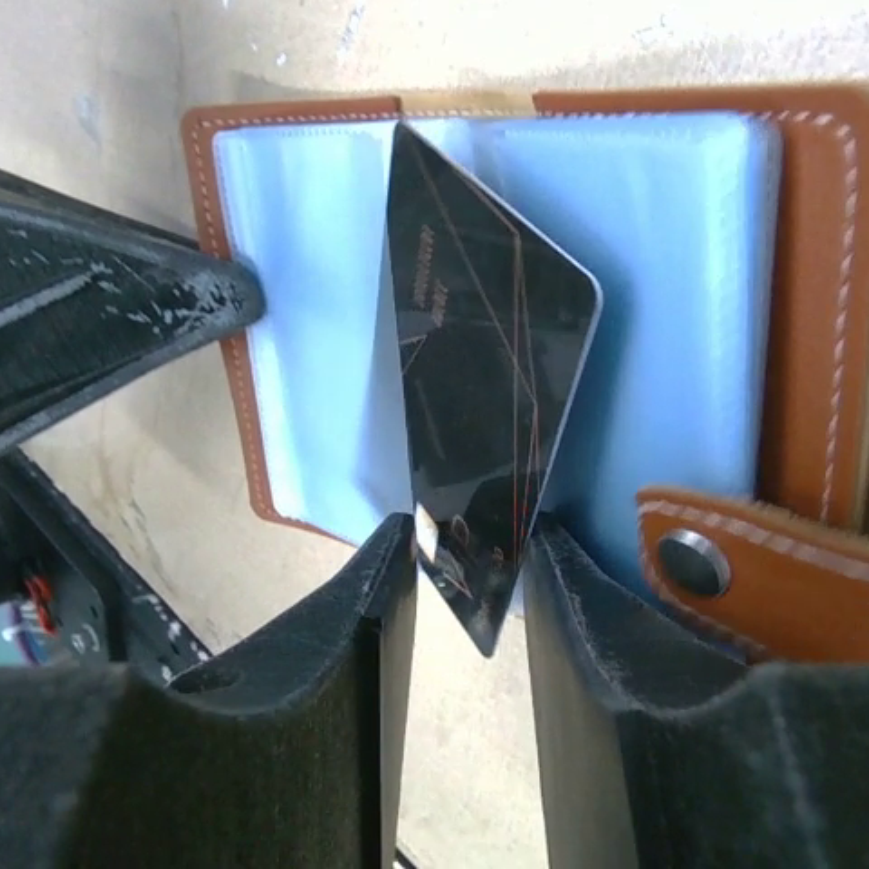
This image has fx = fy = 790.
Hey, is the hand aimed at the black credit card to within about 28 mm? no
